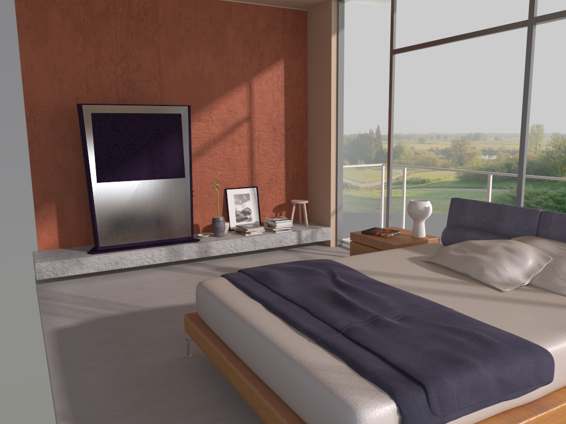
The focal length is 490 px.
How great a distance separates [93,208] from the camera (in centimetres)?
521

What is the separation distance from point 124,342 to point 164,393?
0.87 metres

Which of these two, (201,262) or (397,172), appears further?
(397,172)

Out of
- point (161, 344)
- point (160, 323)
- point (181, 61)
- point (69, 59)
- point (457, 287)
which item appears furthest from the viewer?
point (181, 61)

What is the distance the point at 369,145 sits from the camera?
22.8 m

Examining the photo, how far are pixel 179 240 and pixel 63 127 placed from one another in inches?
70.1

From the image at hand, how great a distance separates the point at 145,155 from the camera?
17.8 ft

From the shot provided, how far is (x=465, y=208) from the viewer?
414cm

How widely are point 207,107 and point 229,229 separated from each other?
5.18ft

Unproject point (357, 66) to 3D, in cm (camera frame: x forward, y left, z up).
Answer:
(2237, -339, 665)

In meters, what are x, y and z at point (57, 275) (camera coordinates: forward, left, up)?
(5.01, 2.30, -0.65)

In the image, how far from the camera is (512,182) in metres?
21.9

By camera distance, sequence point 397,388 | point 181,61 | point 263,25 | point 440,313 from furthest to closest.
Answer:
point 263,25 > point 181,61 > point 440,313 > point 397,388

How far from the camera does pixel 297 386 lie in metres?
2.08

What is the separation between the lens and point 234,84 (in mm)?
6247

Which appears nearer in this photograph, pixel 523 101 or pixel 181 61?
pixel 523 101

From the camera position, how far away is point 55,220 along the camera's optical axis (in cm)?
546

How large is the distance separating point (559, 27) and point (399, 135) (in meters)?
7.78

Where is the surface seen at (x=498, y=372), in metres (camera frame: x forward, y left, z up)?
(2.01, -0.89, -0.66)

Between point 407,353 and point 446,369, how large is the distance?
7.4 inches

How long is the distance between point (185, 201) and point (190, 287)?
1159 millimetres

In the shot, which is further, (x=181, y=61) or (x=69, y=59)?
(x=181, y=61)

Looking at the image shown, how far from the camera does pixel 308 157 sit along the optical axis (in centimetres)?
691
